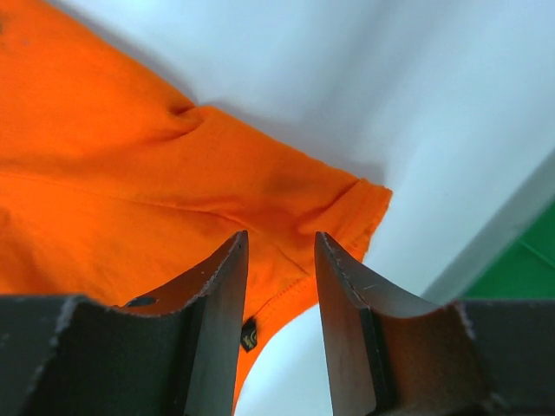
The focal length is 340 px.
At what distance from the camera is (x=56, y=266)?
19.4cm

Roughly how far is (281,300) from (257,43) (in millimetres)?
147

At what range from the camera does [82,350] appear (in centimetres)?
3.5

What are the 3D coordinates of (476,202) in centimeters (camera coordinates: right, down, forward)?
(11.4, -0.4, 20.1)

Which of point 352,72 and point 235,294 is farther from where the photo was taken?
point 352,72

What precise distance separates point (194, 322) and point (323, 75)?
14.1cm

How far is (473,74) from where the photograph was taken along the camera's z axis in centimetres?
17.3

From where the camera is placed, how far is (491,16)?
0.16 m

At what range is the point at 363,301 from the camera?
0.08 meters

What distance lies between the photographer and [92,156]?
0.17 metres

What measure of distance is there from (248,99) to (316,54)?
40 millimetres

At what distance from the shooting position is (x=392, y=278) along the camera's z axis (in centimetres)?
22.5

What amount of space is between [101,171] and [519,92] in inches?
8.75

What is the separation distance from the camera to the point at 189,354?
0.07 metres

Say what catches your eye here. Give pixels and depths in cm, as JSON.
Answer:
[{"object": "small black label", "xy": [250, 335], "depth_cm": 21.6}, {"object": "orange cloth", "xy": [104, 173], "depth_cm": 17.1}]

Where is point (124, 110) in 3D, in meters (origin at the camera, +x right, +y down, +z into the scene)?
(-0.079, -0.048, 0.162)

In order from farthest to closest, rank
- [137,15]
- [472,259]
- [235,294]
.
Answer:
1. [472,259]
2. [137,15]
3. [235,294]
